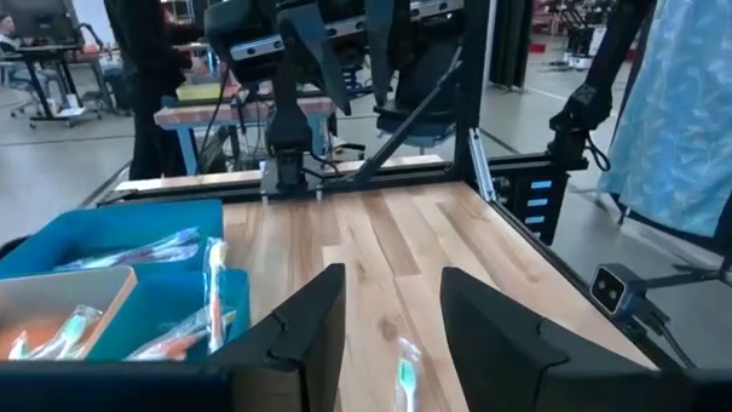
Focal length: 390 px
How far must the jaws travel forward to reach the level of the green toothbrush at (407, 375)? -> The forward offset of the green toothbrush at (407, 375) from the gripper's fingertips along the gripper's axis is 21.5 centimetres.
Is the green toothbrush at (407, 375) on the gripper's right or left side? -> With the gripper as reference, the green toothbrush at (407, 375) sits to the right.
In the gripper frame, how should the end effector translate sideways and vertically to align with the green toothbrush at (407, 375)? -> The sideways and vertical offset from the gripper's axis to the green toothbrush at (407, 375) is 3.9 centimetres right and 21.9 centimetres down.
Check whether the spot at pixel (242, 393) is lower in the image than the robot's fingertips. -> Yes.
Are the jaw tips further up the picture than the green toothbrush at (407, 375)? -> Yes.
